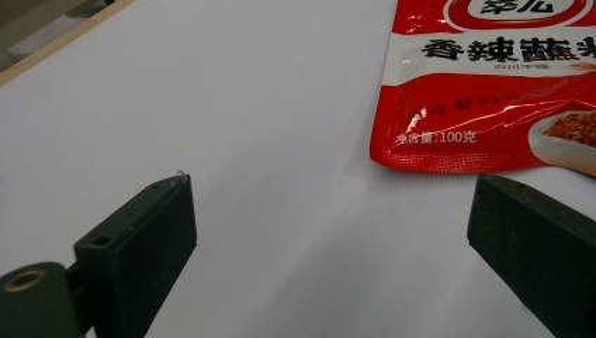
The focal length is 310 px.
Q: Say the depth of the surface at (491, 89).
A: 157 millimeters
Q: How far does the surface at (114, 121) lie from the point of view of this shot?
A: 243 millimeters
Q: Determine whether the surface at (558, 310) or the surface at (158, 49) is closer to the camera.
A: the surface at (558, 310)
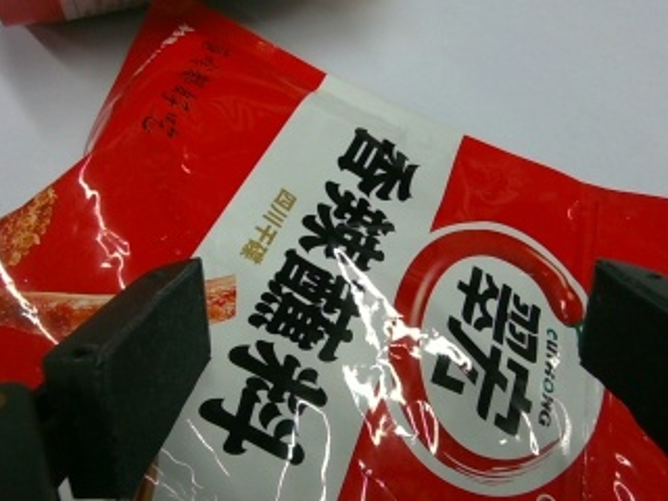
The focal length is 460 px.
Q: Say the depth of the surface at (627, 67).
A: 217 millimeters
Q: How far does the surface at (491, 316) lie from the point of view of this shot?
A: 132 millimeters
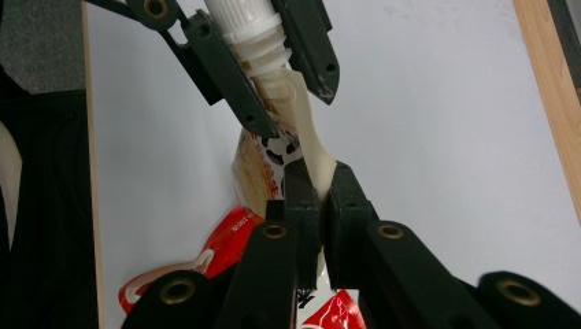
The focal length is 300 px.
Q: Say the depth of the surface at (233, 236).
A: 249 millimeters
Q: How far does the surface at (181, 206) lie from the point of view of this shot?
A: 266 millimeters
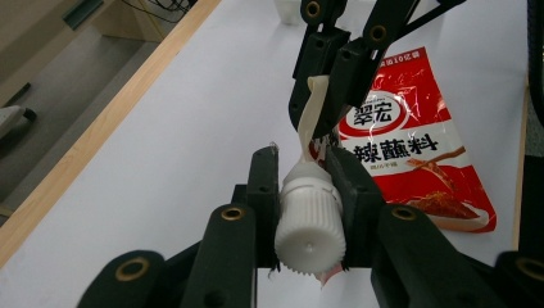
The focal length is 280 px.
Q: Say the depth of the surface at (119, 18).
A: 1630 millimeters
Q: How far does the surface at (288, 186) lie from the point of view of this shot?
A: 91 millimeters
